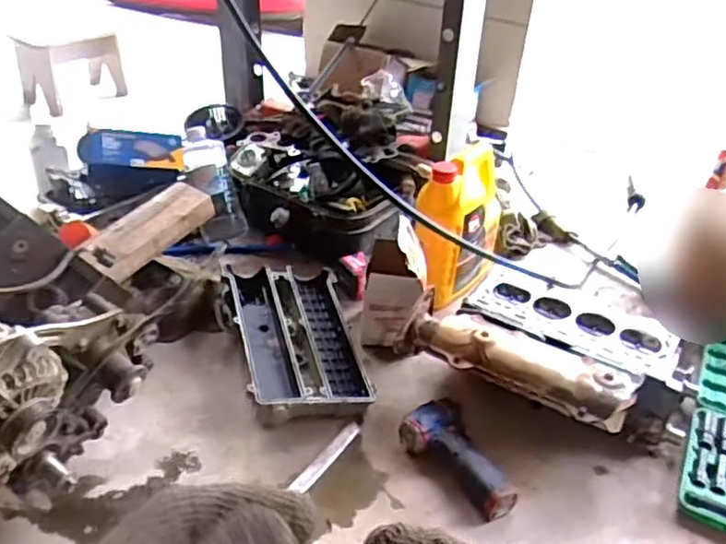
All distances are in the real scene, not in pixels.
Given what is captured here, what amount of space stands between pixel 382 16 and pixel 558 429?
1.229 meters

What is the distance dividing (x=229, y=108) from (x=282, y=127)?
0.231 metres

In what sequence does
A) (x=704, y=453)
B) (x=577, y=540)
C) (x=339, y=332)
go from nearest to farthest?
(x=577, y=540) → (x=704, y=453) → (x=339, y=332)

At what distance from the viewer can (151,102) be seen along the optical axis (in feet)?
7.078

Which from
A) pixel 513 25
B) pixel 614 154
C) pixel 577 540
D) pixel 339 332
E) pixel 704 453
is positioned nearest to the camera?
pixel 577 540

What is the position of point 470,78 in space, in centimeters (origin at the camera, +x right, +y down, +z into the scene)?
(24.4, -43.7, 150.9)

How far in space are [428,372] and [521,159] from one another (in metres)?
0.898

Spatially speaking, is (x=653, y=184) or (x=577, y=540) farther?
(x=653, y=184)

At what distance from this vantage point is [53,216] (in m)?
1.340

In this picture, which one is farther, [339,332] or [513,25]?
[513,25]

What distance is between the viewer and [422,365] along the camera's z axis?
118.9 centimetres

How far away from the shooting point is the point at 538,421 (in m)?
1.099

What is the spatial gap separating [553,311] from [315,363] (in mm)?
420

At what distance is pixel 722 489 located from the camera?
1000 millimetres

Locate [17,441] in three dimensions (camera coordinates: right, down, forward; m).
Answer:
(-0.333, 0.163, 0.644)

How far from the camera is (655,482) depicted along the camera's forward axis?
1025mm

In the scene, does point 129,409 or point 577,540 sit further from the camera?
point 129,409

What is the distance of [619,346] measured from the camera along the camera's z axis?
42.41 inches

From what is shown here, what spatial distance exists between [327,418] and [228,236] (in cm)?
53.5

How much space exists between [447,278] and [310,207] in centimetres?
32.0

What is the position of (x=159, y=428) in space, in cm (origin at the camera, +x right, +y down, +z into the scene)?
(-32.5, 24.9, 106.6)

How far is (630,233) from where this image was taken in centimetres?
153.4

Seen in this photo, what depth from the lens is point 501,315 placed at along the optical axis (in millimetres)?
1145
